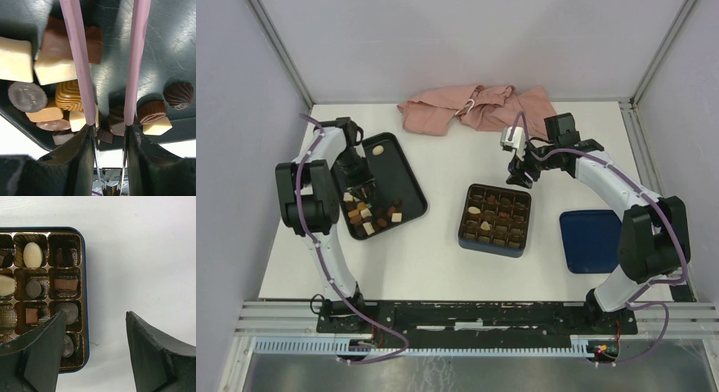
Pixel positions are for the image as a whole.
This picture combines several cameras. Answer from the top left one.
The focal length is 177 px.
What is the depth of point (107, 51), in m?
0.130
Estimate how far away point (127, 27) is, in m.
0.116
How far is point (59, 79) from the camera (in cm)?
12.0
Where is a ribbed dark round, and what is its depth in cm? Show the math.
Location: (178, 95)
Edge pixels: (167, 101), (193, 88)
Size in the image = sqrt((193 - 167)**2 + (101 - 88)**2) = 29 px
Physical size ~ 2.8 cm
Distance from the camera = focal length * physical size / size in the image = 177 * 2.8 / 29 = 17.1 cm
